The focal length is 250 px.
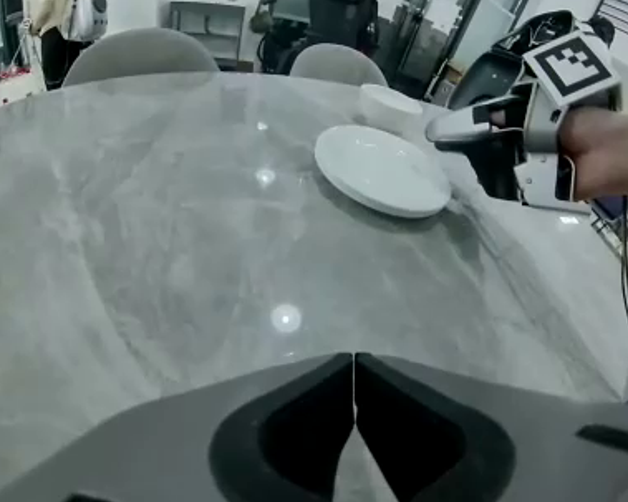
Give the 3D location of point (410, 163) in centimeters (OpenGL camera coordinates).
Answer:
(11.8, 11.0, -28.5)

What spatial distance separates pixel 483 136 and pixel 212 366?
0.931 feet

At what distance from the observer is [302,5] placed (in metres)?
2.123

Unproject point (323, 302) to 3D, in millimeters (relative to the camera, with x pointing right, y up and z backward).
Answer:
(6, -33, -159)

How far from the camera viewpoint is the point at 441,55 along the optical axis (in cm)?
275.7

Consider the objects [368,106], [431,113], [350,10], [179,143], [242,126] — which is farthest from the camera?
[350,10]

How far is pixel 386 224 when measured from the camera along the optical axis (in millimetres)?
218

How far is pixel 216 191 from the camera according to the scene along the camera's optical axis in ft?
0.658

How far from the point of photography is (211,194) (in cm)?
19.7

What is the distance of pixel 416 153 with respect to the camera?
0.296m

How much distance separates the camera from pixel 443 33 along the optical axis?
8.214 ft

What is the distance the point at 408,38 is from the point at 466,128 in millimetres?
3798

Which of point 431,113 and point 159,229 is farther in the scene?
point 431,113

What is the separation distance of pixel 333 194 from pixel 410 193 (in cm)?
8.4

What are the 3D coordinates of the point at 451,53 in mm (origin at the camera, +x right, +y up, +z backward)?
(1937, 2907, -2690)

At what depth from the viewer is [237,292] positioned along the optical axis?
0.500ft

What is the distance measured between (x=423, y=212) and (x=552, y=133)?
13.2 cm

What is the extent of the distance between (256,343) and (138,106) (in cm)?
32.7

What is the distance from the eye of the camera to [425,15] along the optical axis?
2308mm

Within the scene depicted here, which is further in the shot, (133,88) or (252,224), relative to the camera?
(133,88)

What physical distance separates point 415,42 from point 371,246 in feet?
13.069

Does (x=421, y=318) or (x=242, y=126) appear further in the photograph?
(x=242, y=126)

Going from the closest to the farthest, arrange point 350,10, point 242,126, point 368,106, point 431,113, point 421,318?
point 421,318, point 242,126, point 368,106, point 431,113, point 350,10
